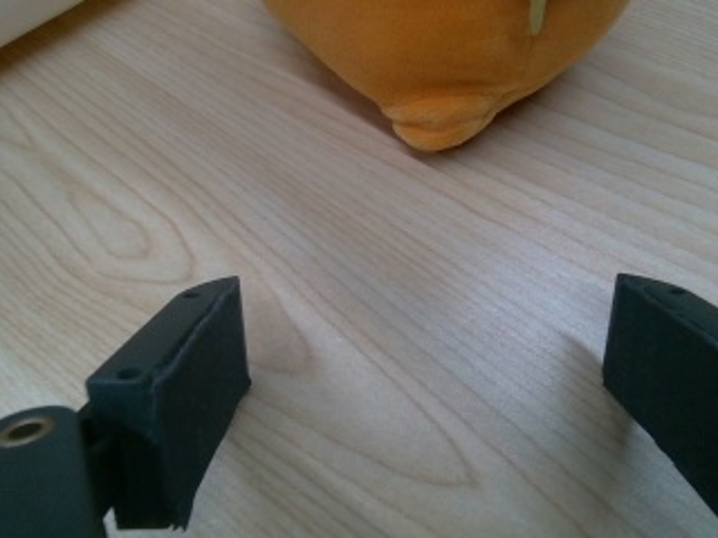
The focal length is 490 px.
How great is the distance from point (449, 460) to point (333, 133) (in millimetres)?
92

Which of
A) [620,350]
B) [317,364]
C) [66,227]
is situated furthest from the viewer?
[66,227]

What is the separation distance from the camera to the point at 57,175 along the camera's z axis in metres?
0.14

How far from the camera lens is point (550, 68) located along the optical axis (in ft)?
0.38

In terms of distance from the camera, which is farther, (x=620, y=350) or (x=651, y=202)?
(x=651, y=202)

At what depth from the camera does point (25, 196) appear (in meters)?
0.13

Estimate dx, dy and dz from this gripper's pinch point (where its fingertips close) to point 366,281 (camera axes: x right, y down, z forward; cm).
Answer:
(-1.2, -0.4, 0.4)

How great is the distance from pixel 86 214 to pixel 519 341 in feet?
0.37

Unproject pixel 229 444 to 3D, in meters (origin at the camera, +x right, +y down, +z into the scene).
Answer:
(-0.026, 0.035, 0.099)

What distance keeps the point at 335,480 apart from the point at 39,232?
3.84 inches

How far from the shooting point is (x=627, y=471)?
9.2 centimetres

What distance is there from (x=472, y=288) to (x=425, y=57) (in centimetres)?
5.3

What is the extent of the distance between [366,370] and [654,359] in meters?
0.06

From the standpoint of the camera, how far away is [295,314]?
113 mm

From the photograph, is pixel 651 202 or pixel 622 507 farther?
pixel 651 202

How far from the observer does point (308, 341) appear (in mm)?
109

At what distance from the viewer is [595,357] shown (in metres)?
0.10

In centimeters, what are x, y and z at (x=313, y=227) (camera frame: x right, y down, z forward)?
(-1.1, -1.1, 12.4)

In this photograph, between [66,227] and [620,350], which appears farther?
[66,227]

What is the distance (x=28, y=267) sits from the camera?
0.12 m

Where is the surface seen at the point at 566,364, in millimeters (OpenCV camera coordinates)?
(45, 21, 104)

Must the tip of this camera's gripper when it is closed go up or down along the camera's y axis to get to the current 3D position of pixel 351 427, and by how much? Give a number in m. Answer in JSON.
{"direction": "down", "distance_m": 0.026}

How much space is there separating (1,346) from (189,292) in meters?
0.06

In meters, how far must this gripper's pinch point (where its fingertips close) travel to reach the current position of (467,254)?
0.02

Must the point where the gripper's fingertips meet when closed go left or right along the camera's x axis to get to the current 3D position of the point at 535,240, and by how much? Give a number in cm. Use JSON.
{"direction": "right", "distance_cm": 2.9}

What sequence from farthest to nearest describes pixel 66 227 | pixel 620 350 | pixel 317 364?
pixel 66 227
pixel 317 364
pixel 620 350

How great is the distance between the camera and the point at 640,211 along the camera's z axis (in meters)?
0.12
